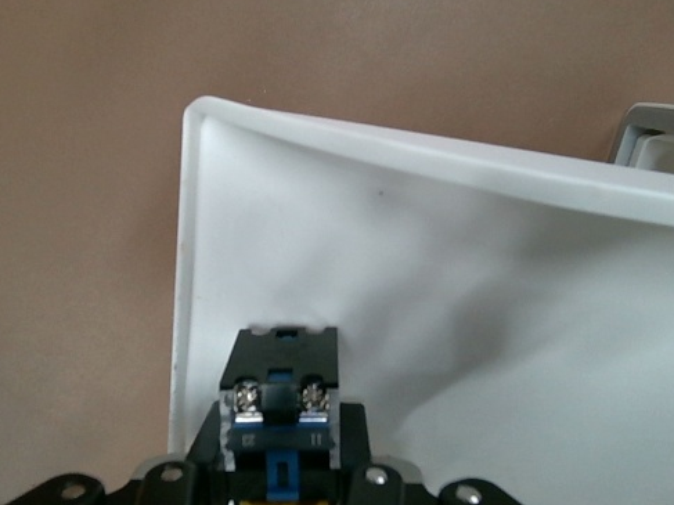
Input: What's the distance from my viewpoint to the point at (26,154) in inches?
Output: 14.8
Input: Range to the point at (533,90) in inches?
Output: 12.9
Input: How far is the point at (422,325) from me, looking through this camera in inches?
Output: 7.0
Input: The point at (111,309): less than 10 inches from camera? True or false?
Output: false
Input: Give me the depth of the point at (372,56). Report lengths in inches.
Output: 13.0
